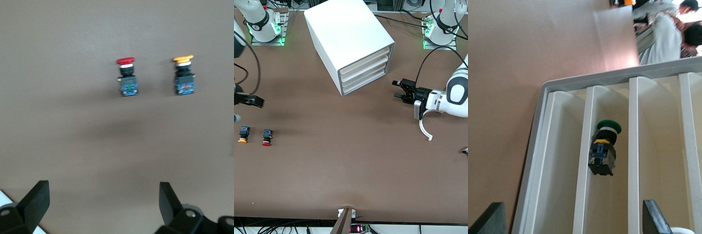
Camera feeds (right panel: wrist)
<question>State the distance between the gripper fingertips and the green-capped push button @ (604,147).</question>
<answer>17.9 cm</answer>
